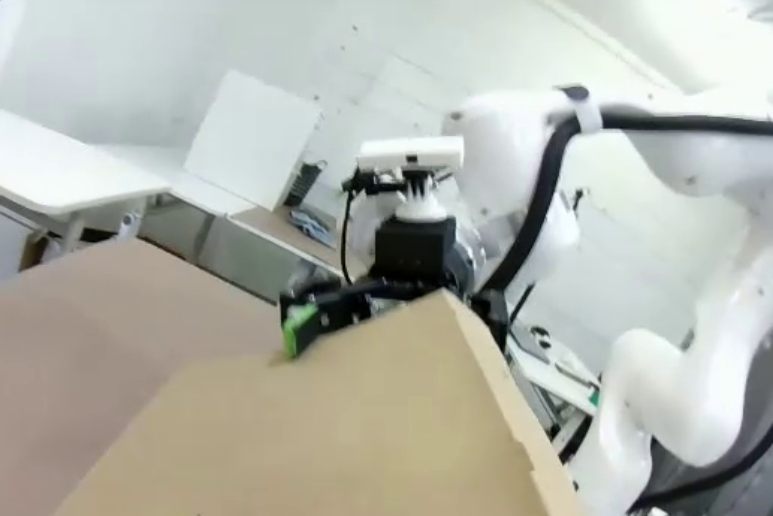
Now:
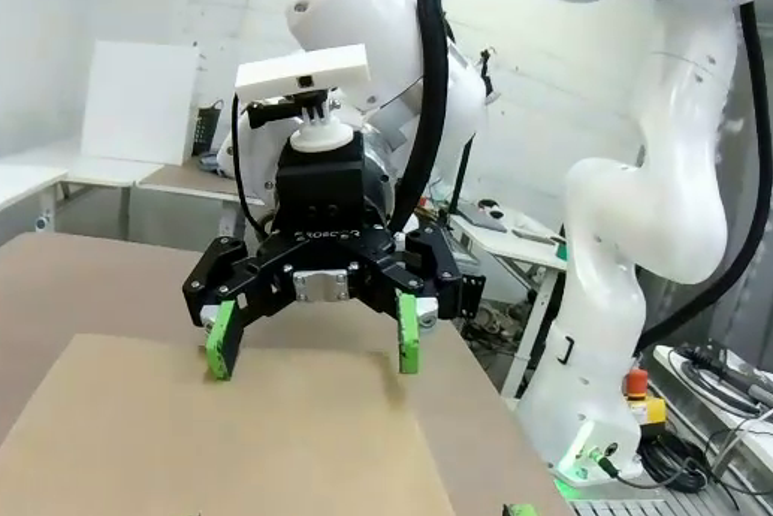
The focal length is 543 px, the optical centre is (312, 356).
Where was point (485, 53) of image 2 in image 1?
[579, 191]
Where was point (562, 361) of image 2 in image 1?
hidden
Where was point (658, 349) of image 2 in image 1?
[653, 512]
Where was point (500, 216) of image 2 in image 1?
[547, 346]
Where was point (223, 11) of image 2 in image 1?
[350, 75]
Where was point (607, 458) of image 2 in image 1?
out of view
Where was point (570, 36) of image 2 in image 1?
[663, 192]
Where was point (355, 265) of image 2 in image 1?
hidden
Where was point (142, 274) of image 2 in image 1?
[225, 313]
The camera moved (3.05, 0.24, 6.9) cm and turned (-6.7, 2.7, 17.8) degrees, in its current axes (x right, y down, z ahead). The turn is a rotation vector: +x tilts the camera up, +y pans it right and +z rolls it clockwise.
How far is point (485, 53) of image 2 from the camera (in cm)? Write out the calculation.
Same point in image 1: (579, 191)
Lens distortion: too large to triangulate
Estimated depth ≈ 175.7 cm
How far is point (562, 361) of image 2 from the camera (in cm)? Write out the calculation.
Same point in image 1: hidden, so can't triangulate
Estimated depth ≈ 61.0 cm
